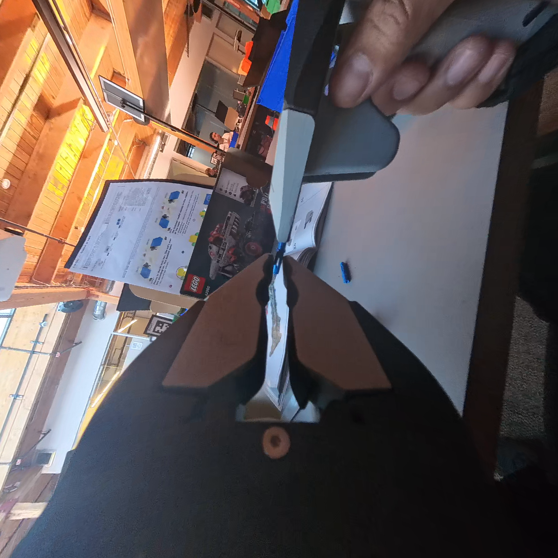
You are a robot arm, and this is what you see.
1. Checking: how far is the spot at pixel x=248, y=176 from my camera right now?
That's 47.4 centimetres.
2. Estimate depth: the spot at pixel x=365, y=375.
The depth is 6.7 centimetres.
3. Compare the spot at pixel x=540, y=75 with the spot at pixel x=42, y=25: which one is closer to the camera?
The spot at pixel x=540, y=75, by the look of it.
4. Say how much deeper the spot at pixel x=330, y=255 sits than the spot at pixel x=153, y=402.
The spot at pixel x=330, y=255 sits 20.4 centimetres further back.
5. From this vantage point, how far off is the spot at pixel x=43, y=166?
It's roughly 356.1 centimetres from the lens.
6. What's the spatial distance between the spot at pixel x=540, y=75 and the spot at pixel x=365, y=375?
About 16.7 centimetres.
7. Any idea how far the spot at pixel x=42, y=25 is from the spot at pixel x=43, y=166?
172.4 centimetres or so.
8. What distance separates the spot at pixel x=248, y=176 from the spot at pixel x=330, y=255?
30.2 centimetres or so.
